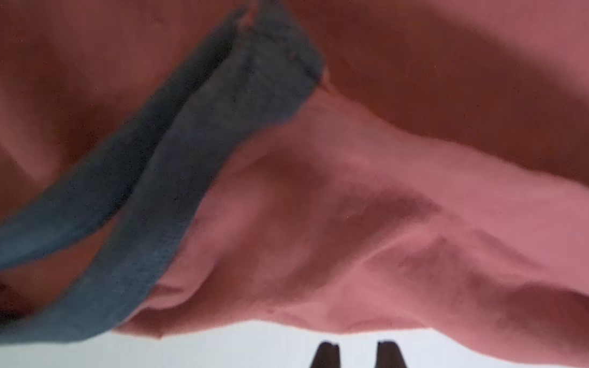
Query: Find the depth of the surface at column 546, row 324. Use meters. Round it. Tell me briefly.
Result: Somewhere near 0.15 metres.
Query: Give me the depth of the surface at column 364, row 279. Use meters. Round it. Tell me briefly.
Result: Depth: 0.14 metres.
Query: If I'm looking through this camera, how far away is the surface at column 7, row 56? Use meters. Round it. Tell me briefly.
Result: Around 0.10 metres.
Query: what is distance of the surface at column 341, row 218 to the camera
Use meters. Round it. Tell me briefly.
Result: 0.13 metres, roughly.
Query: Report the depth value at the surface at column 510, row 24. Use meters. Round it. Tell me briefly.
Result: Looks like 0.09 metres.
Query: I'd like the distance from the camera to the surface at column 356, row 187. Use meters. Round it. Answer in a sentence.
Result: The depth is 0.12 metres.
